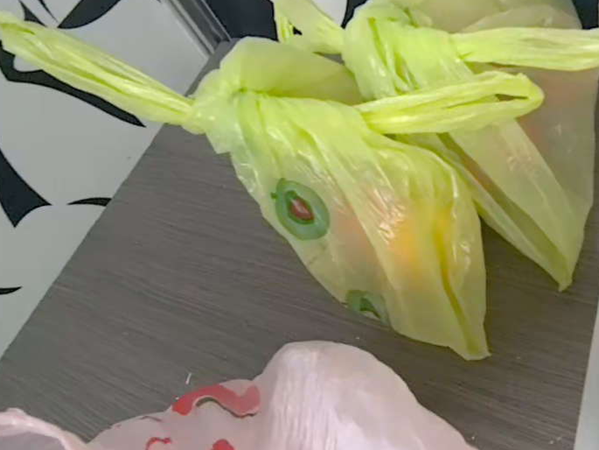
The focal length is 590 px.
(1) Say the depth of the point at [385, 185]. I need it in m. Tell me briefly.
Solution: That's 0.358 m.
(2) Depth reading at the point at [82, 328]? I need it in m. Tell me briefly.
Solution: Somewhere near 0.664 m.
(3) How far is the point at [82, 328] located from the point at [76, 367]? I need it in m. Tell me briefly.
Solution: 0.040 m or so.
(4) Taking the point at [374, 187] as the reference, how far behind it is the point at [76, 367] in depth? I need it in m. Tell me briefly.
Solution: Just about 0.277 m.
